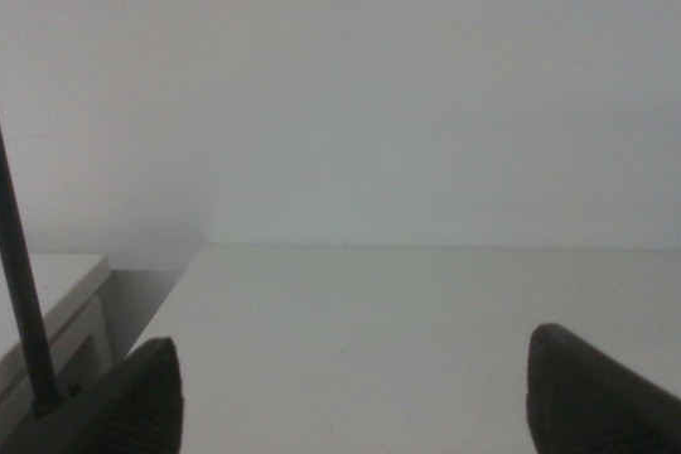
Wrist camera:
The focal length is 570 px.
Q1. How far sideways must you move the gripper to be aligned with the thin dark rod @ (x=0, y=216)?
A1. 9.6 inches left

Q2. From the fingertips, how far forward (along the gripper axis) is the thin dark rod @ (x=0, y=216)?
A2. approximately 11.2 inches

